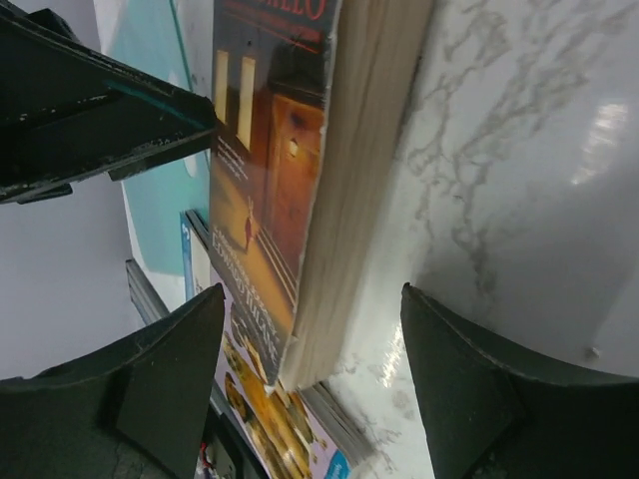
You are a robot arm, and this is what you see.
Which is nearer in depth, the point at (350, 409) or the point at (262, 72)?
=> point at (262, 72)
Depth estimate for the point at (185, 388), please. Give it in cm. Leave out the unit.
=> 10.3
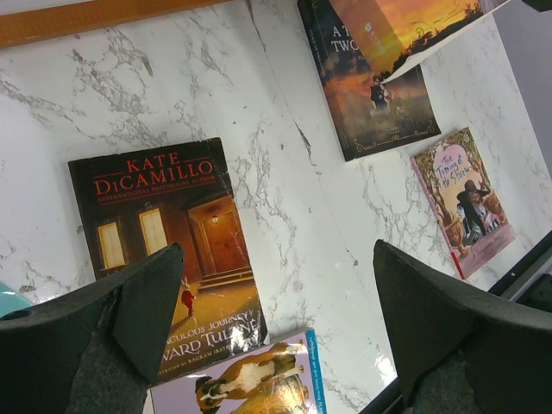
Which is nearer in depth, the point at (272, 103) or the point at (104, 311)?
=> point at (104, 311)
Depth estimate for the point at (502, 58), please. Give it in cm. Leave out the unit.
=> 62.7
